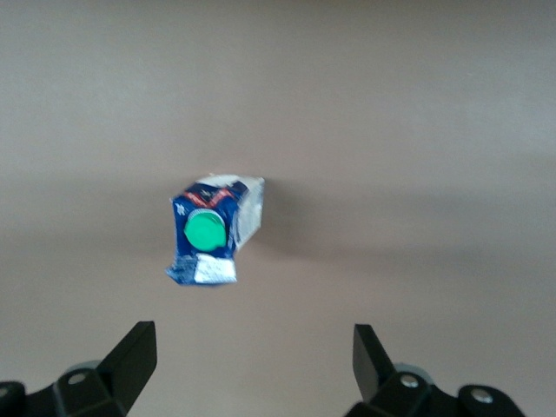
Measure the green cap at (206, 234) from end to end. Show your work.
True size ≈ 3.2 cm
Edges: (198, 214), (213, 249)
Size in pixels = sqrt((213 - 198)^2 + (249 - 214)^2) = 38 px
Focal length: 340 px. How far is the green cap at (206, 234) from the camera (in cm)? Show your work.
Depth = focal length * true size / size in pixels = 340 * 3.2 / 38 = 28.6 cm
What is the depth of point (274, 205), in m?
0.47
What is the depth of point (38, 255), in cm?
50.3
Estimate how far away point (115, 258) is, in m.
0.50
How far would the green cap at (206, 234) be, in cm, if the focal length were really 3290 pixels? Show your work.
Depth = focal length * true size / size in pixels = 3290 * 3.2 / 38 = 277.1 cm
